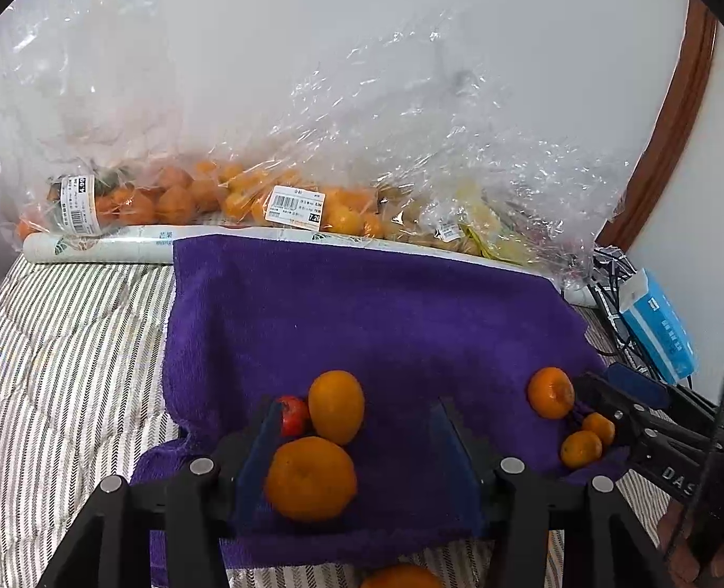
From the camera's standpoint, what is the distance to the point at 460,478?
3.02 inches

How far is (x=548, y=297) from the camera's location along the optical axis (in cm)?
30.7

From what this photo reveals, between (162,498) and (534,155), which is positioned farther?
(534,155)

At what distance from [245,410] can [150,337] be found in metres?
0.093

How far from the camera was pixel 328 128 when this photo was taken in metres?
0.294

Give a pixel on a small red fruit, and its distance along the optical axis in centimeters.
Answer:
[292,416], 16.1 centimeters

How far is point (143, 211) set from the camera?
0.793 feet

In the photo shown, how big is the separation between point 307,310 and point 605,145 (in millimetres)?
578

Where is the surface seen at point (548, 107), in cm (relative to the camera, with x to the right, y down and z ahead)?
(26.8, -27.7, 35.8)

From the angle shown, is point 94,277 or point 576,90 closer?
point 94,277

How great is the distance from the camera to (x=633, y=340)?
13.00 inches

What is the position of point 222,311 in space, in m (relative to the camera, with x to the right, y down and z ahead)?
(-0.090, 0.011, 0.197)

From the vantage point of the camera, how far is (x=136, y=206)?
23.9cm

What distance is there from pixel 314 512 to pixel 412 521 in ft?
0.213

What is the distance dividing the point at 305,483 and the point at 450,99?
388 mm

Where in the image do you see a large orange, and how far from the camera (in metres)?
(309, 479), 0.123 metres

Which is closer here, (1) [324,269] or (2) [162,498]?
(2) [162,498]

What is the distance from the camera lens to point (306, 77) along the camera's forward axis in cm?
25.7

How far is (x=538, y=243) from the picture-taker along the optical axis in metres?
0.327

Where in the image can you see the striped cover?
(55, 355)

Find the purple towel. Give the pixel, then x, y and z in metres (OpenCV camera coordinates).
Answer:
(362, 313), at (0.001, 0.015, 0.253)
